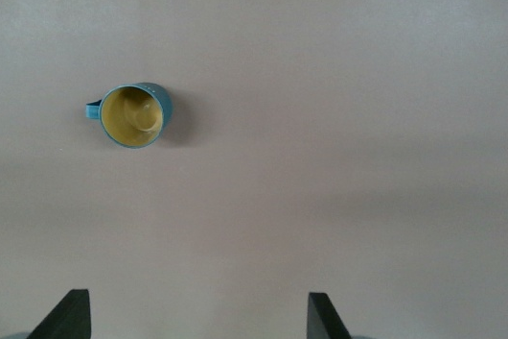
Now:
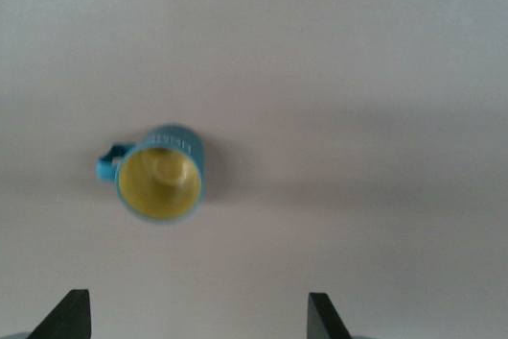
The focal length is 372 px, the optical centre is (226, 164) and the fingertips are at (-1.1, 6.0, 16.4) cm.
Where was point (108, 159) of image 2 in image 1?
[95, 104]
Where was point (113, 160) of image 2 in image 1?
[98, 104]
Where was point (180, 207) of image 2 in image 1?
[150, 138]
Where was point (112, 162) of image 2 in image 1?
[97, 105]
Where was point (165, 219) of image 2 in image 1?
[139, 146]
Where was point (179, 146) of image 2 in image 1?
[145, 88]
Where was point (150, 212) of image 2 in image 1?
[127, 143]
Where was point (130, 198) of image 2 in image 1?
[110, 129]
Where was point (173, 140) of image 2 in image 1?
[142, 85]
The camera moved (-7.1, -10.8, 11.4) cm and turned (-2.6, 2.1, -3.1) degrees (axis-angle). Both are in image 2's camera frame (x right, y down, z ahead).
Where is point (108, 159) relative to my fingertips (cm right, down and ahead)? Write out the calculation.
Same point in image 1: (95, 104)
Lens distortion: small
With the camera's turn undone = (95, 104) rotated by (2.6, -2.1, 3.1) degrees = (82, 78)
Disparity in y = 78 - 159 = -81 px
Pixels from centre = 78 - 164 = -86 px
Depth = (focal length · move down - pixels from centre · move ahead) / disparity = (372 · (-10.8) - (-86) · 11.4) / (-81) = (-4017.6 - (-980.4)) / (-81) = -3037.2 / (-81) = 37.5 cm
Right of the camera = (x - centre x) · depth / focal length = (108 - 226) · 37.5 / 372 = -11.9 cm
Down from the camera = (y - centre y) · depth / focal length = (159 - 164) · 37.5 / 372 = -0.5 cm
From the fingertips = (right, down, depth) - fingertips = (-11.9, -0.5, 37.5) - (-1.1, 6.0, 16.4) = (-10.8, -6.5, 21.1) cm
Is that point where the fingertips would close? no
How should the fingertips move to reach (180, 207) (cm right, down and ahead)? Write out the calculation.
Same point in image 1: (150, 138)
Lens distortion: small
With the camera's turn undone = (150, 138) rotated by (2.6, -2.1, 3.1) degrees = (137, 116)
Disparity in y = 116 - 207 = -91 px
Pixels from centre = 116 - 164 = -48 px
Depth = (focal length · move down - pixels from centre · move ahead) / disparity = (372 · (-10.8) - (-48) · 11.4) / (-91) = (-4017.6 - (-547.2)) / (-91) = -3470.4 / (-91) = 38.1 cm
Right of the camera = (x - centre x) · depth / focal length = (180 - 226) · 38.1 / 372 = -4.7 cm
Down from the camera = (y - centre y) · depth / focal length = (207 - 164) · 38.1 / 372 = 4.4 cm
From the fingertips = (right, down, depth) - fingertips = (-4.7, 4.4, 38.1) - (-1.1, 6.0, 16.4) = (-3.6, -1.6, 21.7) cm
Is that point where the fingertips would close? no
